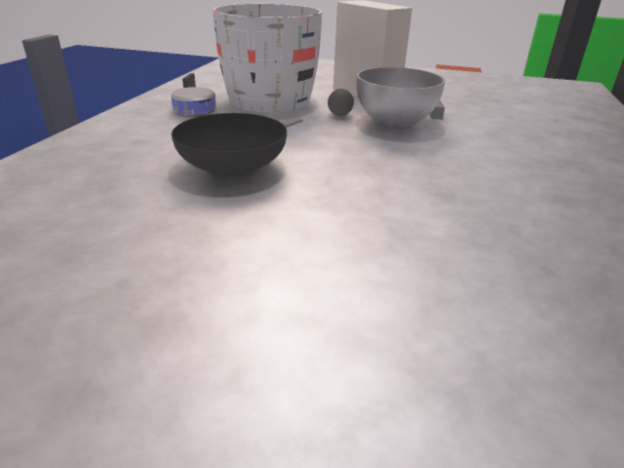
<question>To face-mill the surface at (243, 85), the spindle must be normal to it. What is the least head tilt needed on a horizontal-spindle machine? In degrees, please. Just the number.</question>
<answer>10</answer>
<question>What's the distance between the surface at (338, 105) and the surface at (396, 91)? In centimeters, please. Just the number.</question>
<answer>13.9</answer>
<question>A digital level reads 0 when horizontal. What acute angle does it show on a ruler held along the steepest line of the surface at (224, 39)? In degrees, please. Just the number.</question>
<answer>87</answer>
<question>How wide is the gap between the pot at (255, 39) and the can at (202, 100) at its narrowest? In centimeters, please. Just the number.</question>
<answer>2.9</answer>
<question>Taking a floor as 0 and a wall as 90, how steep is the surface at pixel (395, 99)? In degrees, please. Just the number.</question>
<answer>82</answer>
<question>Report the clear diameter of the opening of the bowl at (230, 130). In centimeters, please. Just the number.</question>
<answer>16.2</answer>
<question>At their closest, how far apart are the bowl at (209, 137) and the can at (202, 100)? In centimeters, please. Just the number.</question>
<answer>16.8</answer>
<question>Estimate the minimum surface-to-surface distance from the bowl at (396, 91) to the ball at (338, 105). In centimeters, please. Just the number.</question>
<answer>1.6</answer>
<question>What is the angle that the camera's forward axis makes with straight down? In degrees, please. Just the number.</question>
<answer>58</answer>
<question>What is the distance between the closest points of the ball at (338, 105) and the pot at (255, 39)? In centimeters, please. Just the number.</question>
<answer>5.4</answer>
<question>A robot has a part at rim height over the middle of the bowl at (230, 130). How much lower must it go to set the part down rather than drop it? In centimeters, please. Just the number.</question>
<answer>5.4</answer>
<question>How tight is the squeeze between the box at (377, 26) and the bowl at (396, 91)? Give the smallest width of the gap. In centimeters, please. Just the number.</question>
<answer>4.2</answer>
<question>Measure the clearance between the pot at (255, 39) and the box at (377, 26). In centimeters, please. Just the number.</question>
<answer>6.8</answer>
